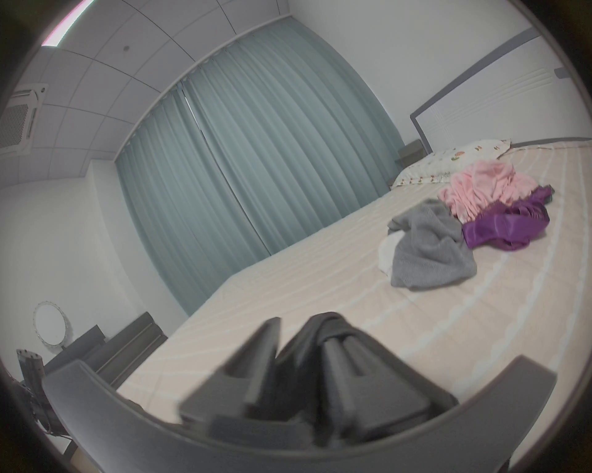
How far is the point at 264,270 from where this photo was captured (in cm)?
91.7

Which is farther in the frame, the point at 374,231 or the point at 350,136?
the point at 350,136

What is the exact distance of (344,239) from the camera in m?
0.667

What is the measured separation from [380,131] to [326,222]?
104.8 cm

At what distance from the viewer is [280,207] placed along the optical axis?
4.801ft

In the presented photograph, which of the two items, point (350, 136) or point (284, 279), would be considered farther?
point (350, 136)

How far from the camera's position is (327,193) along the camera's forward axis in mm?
1398

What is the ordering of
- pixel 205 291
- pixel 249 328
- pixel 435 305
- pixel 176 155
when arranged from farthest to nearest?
pixel 205 291, pixel 176 155, pixel 249 328, pixel 435 305

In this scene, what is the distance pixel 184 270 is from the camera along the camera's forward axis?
1739mm

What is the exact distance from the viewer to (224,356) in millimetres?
311

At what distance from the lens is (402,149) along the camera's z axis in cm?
121.5

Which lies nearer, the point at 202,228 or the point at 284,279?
the point at 284,279

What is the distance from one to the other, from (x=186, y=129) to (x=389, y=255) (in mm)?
2153

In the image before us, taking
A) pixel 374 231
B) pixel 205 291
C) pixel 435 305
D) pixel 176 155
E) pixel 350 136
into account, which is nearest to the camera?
pixel 435 305

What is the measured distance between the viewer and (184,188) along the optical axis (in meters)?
1.505

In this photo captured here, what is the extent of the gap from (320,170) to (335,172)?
0.442 ft

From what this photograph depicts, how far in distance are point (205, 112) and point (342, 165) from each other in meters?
1.563

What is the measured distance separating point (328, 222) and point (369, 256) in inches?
41.68

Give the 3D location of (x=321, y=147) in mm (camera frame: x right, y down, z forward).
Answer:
(237, -803, 1314)

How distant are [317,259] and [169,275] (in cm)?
220.0

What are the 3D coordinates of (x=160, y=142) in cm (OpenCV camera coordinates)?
(-166.9, -116.6, 141.2)

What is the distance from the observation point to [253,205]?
4.863 feet

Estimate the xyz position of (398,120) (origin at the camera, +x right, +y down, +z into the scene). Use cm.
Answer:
(93.6, -105.8, 109.6)
